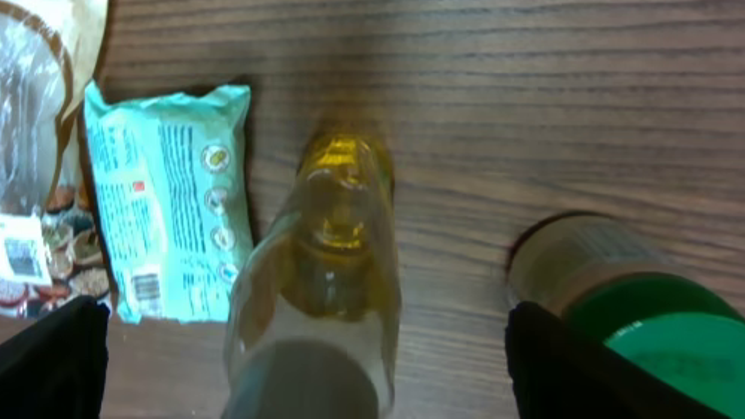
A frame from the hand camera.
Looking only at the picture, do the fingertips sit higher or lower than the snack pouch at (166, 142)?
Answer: Lower.
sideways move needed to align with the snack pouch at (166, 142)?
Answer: 6.7 centimetres to the left.
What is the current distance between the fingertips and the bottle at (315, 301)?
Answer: 1.1 centimetres.
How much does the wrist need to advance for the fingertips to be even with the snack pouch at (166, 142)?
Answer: 12.0 centimetres.
